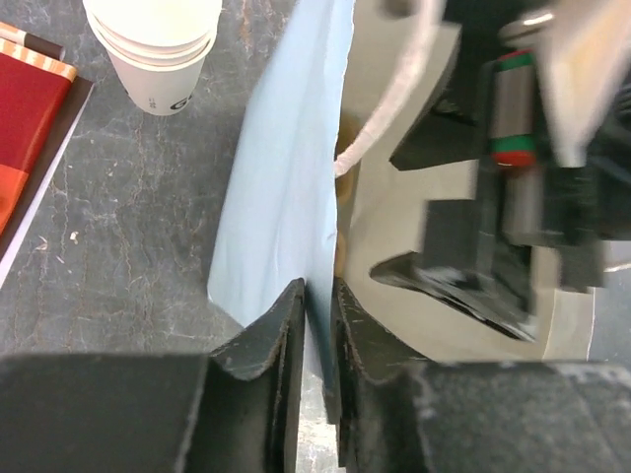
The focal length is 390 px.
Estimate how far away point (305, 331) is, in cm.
14.2
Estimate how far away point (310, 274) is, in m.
0.140
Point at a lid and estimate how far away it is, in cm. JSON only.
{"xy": [159, 24], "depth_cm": 24.9}
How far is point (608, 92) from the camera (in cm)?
9.8
